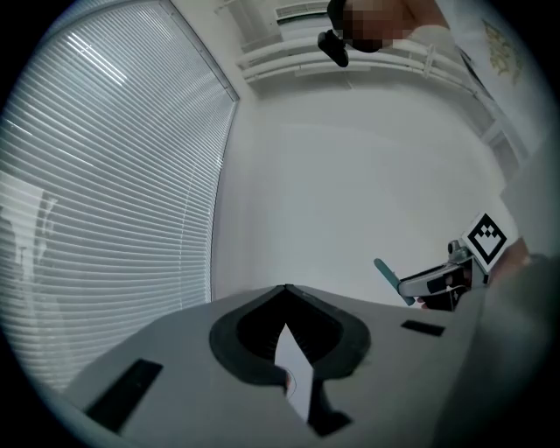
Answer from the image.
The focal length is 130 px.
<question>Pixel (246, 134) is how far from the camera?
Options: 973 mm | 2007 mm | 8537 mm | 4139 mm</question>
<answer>973 mm</answer>
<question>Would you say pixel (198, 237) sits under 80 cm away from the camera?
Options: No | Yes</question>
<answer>Yes</answer>
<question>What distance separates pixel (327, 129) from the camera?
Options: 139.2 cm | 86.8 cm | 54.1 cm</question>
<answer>86.8 cm</answer>
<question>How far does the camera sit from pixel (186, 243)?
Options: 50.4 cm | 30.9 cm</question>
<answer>50.4 cm</answer>
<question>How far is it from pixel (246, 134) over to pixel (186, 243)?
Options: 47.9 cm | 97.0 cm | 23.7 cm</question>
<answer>97.0 cm</answer>
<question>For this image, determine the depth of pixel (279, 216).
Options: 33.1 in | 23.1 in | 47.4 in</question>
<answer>33.1 in</answer>
